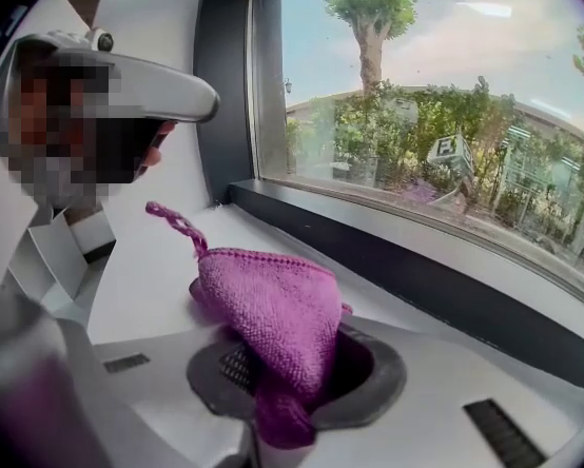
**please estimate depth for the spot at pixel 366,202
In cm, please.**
20.1 centimeters

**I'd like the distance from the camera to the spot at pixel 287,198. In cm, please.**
23.1 centimeters

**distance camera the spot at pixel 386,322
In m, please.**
0.112 meters

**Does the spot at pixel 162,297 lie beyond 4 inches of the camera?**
yes

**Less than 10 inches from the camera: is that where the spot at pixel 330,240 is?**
yes

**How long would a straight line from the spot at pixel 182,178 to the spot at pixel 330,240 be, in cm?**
36.8 centimeters

